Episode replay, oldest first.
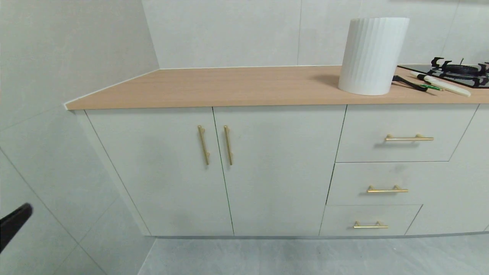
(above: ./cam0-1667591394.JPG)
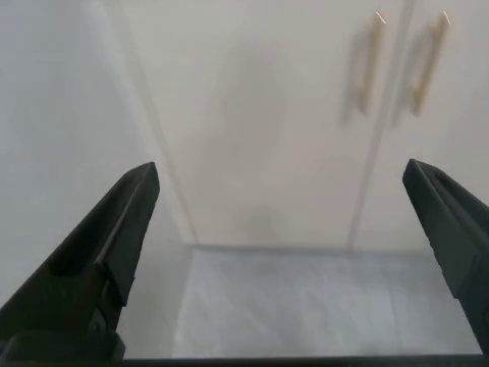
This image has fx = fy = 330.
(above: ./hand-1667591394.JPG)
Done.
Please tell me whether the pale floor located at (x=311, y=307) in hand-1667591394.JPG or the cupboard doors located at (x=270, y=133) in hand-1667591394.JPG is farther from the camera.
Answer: pale floor
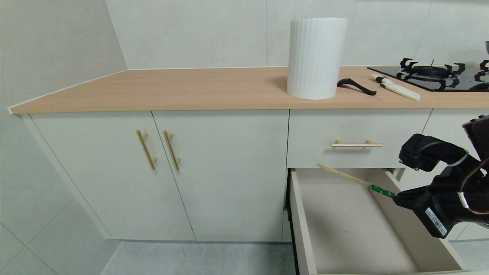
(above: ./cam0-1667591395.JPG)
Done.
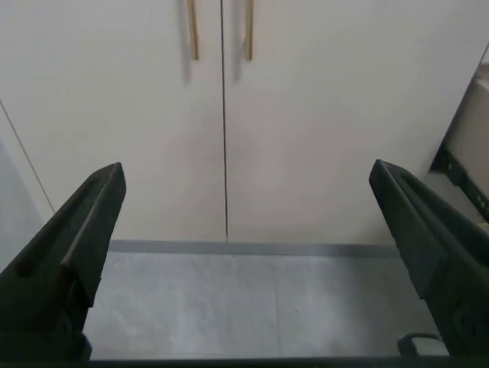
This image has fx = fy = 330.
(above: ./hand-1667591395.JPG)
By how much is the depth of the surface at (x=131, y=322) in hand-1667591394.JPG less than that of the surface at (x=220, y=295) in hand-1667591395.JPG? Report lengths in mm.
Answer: 182
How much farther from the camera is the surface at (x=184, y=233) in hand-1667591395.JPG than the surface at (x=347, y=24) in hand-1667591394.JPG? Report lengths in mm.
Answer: 346
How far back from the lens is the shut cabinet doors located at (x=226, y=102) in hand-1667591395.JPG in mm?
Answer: 580
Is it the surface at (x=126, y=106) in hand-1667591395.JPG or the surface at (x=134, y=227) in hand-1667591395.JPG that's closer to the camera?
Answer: surface at (x=126, y=106) in hand-1667591395.JPG
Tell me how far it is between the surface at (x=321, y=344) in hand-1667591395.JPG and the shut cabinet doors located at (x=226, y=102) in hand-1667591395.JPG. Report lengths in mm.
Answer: 563
